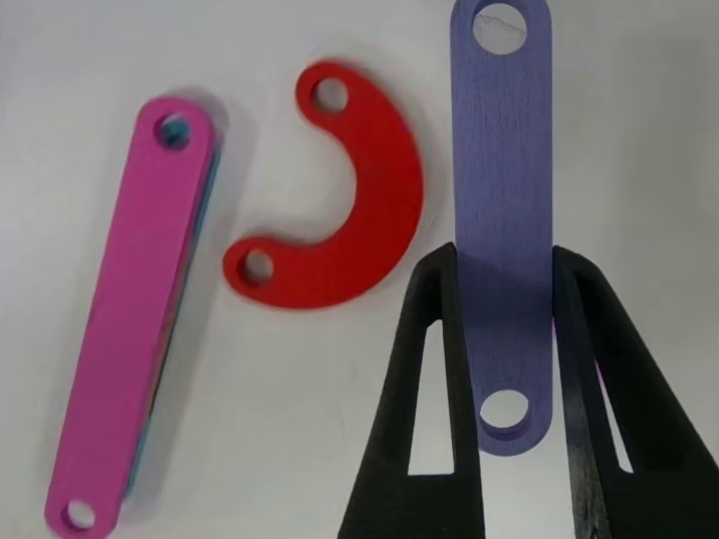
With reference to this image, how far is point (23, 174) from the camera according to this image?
0.641 feet

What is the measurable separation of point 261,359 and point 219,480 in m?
0.040

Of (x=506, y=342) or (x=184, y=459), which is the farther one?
(x=184, y=459)

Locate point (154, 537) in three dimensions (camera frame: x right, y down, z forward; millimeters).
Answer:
(-62, 82, 205)

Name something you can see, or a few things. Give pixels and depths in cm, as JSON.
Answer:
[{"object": "purple strip", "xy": [500, 141], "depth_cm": 11.7}, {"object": "red curve", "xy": [353, 226], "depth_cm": 18.0}]

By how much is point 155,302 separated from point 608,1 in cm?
14.6

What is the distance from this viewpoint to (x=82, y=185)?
19.3cm

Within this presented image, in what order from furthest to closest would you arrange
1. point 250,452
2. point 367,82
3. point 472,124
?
point 250,452 > point 367,82 > point 472,124

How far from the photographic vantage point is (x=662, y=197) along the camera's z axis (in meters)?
0.171

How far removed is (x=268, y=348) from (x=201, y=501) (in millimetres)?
53

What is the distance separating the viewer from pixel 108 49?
0.188 m

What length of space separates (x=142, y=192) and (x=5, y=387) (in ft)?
0.249

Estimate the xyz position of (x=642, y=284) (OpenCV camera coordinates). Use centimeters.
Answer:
(8.0, 0.4, 17.4)

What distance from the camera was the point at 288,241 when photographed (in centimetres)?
18.7

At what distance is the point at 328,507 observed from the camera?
0.643 ft

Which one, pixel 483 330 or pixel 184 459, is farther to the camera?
pixel 184 459

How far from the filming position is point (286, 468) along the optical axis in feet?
0.643

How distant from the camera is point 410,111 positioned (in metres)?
0.178
